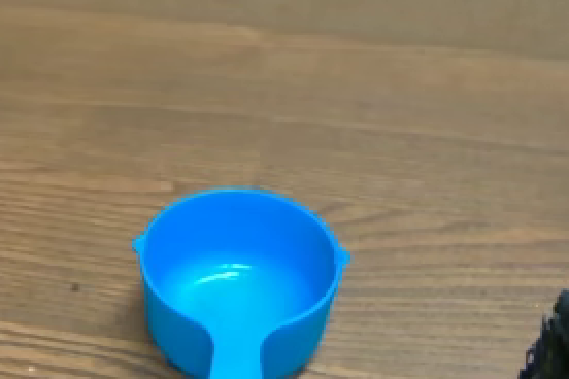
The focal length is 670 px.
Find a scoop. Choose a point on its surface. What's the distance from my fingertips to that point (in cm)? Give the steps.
Where the fingertips would meet: pixel (222, 346), depth ≈ 9.5 cm
Scoop: pixel (242, 258), depth ≈ 33.6 cm
Forward = object depth - fingertip depth = 33.6 - 9.5 = 24.1 cm
Right of the fingertips ≈ 0.7 cm
Down from the fingertips ≈ 4.1 cm
Distance = sqrt(forward^2 + right^2 + down^2) = sqrt(24.1^2 + 0.7^2 + 4.1^2) = 24.5 cm
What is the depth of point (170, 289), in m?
0.315
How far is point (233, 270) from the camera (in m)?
0.335
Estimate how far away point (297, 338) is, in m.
0.269
